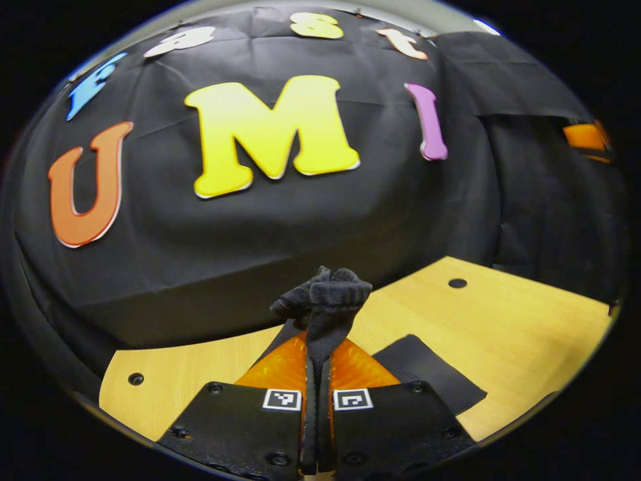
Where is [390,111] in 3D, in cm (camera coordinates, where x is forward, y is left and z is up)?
(48.1, -19.7, 41.9)

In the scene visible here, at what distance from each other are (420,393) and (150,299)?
1.779ft

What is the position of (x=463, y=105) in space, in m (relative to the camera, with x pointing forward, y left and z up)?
(0.554, -0.584, 0.631)

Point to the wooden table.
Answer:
(517, 321)

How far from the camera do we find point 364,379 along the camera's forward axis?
75 millimetres

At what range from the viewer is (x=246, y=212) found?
0.40 metres

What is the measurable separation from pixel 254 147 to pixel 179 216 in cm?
21.8

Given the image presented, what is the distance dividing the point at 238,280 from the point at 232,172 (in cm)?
25.5

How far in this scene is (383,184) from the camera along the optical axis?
1.679 ft

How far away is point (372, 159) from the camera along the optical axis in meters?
0.49

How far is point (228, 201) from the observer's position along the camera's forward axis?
39.0cm

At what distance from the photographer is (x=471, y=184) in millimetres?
649

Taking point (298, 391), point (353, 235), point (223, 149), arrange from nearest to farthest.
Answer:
point (298, 391), point (223, 149), point (353, 235)

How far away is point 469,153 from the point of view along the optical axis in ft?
2.02

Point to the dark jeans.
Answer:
[324, 300]

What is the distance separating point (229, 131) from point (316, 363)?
45.9 cm

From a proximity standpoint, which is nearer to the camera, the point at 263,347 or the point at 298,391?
the point at 298,391

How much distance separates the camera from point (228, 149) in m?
0.37

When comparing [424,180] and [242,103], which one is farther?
[424,180]
